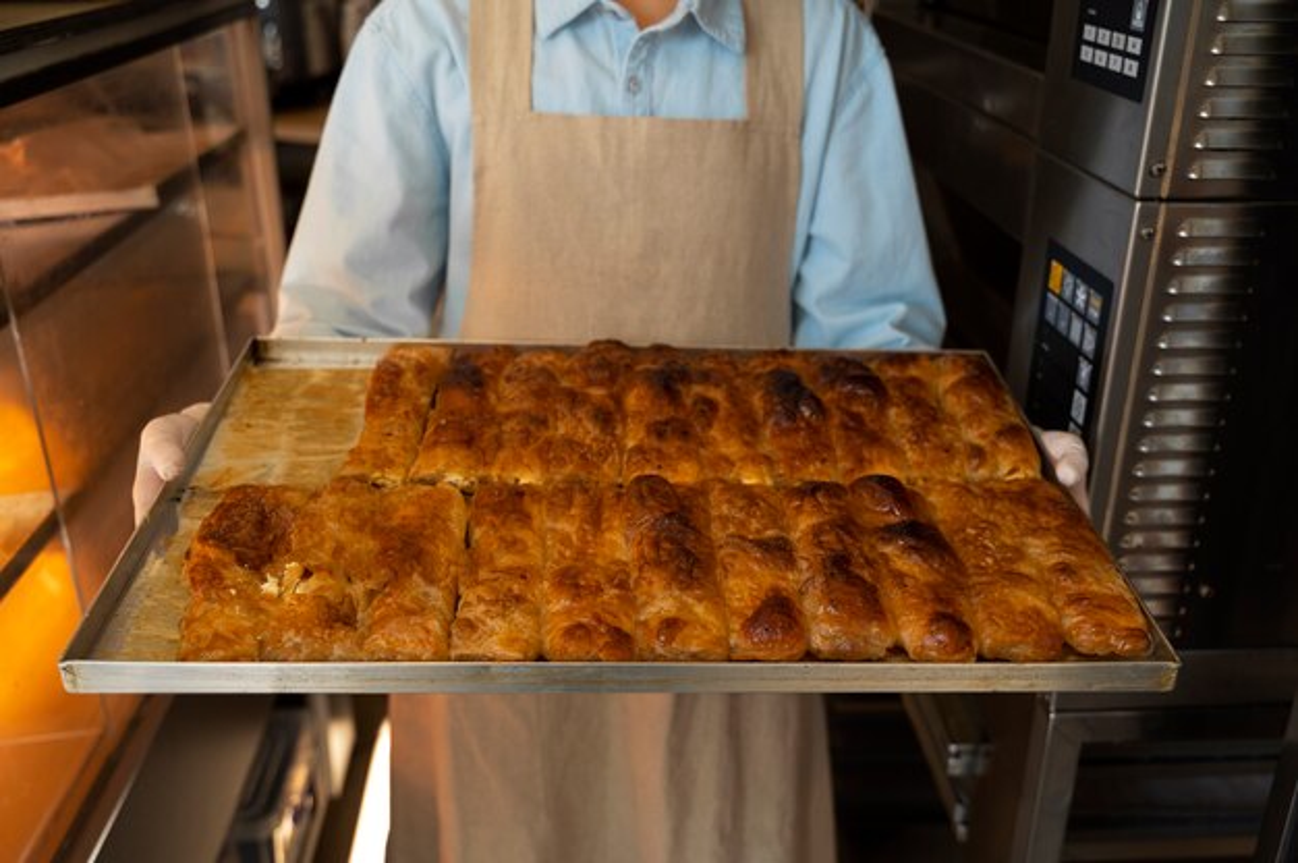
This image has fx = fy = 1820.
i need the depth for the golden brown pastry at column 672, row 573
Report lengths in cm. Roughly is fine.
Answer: Approximately 108 cm.
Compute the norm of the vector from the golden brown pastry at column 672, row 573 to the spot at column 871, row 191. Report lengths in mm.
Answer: Approximately 449 mm.
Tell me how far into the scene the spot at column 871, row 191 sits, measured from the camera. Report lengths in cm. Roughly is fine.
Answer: Approximately 140 cm.
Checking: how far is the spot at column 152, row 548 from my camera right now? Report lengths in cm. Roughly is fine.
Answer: Approximately 109 cm.
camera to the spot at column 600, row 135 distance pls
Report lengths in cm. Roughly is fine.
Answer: Approximately 135 cm.
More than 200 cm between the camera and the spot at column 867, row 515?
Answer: No.
